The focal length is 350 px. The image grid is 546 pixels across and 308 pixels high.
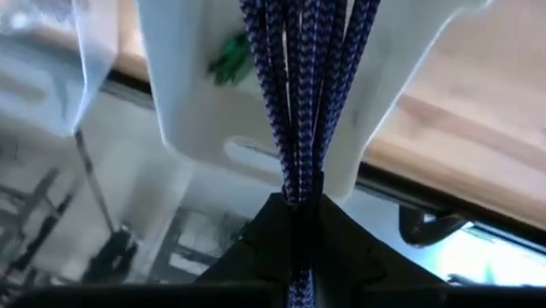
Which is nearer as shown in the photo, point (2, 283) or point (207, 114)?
point (207, 114)

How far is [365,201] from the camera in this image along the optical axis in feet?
1.244

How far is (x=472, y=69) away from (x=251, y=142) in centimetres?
16.2

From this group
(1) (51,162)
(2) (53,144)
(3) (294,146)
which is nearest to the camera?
(3) (294,146)

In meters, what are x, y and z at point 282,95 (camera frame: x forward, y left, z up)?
(0.088, -0.002, 0.015)

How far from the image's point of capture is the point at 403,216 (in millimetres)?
378

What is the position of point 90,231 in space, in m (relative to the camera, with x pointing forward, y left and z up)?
(3.683, 1.931, -0.821)

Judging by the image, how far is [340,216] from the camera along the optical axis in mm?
85

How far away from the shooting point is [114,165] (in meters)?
2.598

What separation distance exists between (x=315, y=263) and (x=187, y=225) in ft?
10.136

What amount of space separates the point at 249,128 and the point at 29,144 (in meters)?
3.168

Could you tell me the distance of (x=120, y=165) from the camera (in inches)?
101.29

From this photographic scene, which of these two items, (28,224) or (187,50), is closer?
(187,50)

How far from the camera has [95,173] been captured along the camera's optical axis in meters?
2.826

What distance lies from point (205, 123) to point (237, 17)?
80 millimetres

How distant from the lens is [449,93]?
0.830 feet

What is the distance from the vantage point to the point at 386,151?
324mm
